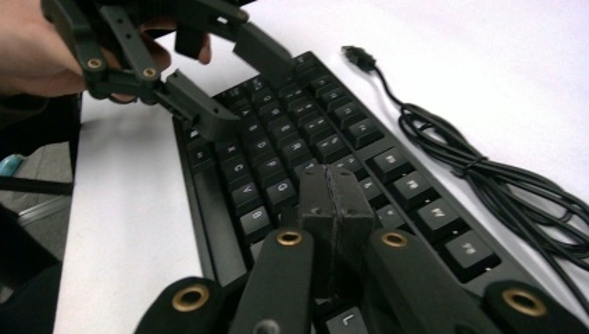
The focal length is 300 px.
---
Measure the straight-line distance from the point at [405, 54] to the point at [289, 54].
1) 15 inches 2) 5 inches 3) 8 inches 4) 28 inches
2) 5 inches
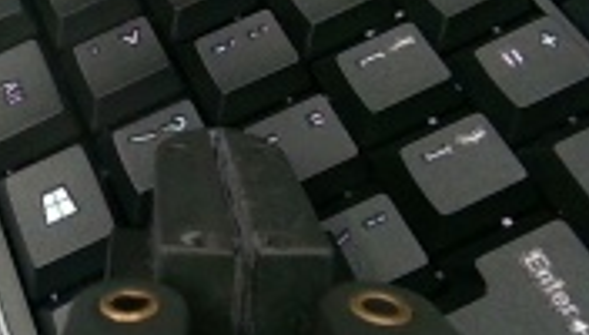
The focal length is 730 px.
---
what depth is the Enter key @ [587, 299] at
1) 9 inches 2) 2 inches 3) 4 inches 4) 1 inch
3) 4 inches
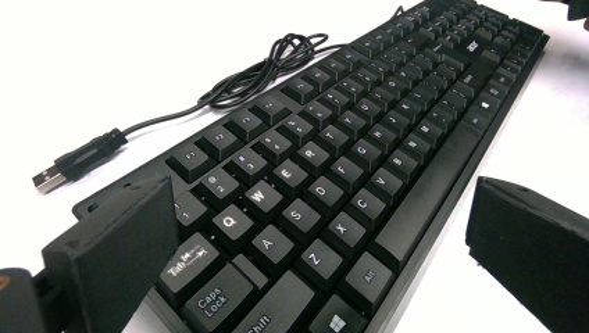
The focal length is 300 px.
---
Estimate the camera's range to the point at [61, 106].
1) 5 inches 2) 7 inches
2) 7 inches
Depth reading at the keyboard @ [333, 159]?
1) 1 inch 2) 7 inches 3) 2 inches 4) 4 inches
2) 7 inches
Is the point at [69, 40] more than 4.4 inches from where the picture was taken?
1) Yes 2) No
1) Yes
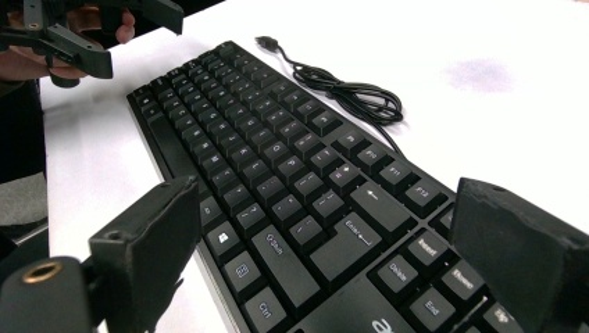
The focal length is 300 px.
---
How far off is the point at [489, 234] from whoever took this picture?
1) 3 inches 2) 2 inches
1) 3 inches
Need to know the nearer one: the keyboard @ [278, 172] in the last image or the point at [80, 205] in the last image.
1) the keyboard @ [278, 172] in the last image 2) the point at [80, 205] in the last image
1) the keyboard @ [278, 172] in the last image
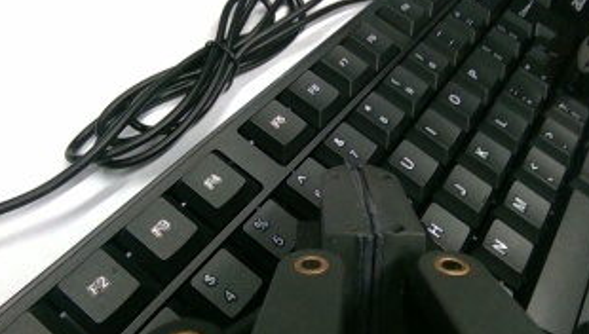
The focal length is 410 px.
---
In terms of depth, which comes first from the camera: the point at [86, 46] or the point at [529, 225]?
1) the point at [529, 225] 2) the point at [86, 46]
1) the point at [529, 225]
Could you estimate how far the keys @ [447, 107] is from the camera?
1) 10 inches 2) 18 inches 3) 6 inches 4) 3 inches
3) 6 inches
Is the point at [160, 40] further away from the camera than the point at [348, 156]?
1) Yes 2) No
1) Yes
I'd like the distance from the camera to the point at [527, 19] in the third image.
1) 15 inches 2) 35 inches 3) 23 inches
1) 15 inches
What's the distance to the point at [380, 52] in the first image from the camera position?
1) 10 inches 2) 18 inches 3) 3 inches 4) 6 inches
1) 10 inches
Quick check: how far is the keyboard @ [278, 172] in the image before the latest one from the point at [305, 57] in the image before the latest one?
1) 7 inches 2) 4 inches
1) 7 inches
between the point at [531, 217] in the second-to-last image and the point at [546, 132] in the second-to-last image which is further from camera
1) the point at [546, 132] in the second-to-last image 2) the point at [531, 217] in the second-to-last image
1) the point at [546, 132] in the second-to-last image
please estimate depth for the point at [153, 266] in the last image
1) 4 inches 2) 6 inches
1) 4 inches
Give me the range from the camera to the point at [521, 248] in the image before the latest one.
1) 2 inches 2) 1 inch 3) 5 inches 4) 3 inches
4) 3 inches
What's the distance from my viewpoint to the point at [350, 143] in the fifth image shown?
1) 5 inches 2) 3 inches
1) 5 inches
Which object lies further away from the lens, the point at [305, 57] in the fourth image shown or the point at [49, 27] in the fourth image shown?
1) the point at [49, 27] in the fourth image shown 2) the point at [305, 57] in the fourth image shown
2) the point at [305, 57] in the fourth image shown
